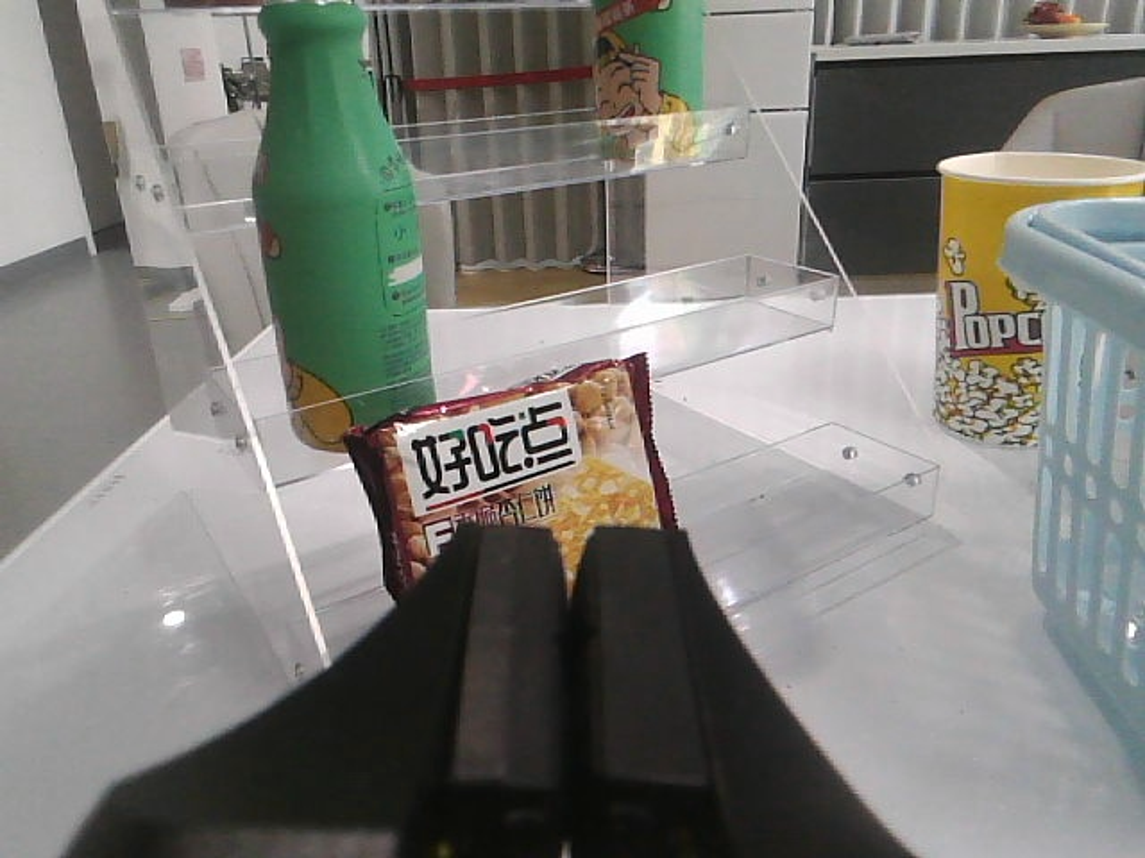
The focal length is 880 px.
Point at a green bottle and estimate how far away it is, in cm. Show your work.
Position in the image: (335, 206)
Edge pixels: (260, 234), (416, 209)
Size in the image = √((416 - 260)² + (234 - 209)²) = 158 px
Physical size ≈ 6.2 cm
Depth = focal length · physical size / size in the image = 880 · 6.2 / 158 = 34.5 cm
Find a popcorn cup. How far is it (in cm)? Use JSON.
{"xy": [988, 356], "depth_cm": 56.3}
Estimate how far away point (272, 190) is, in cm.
34.6
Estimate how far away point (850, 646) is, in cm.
40.5
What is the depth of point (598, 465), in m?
0.39
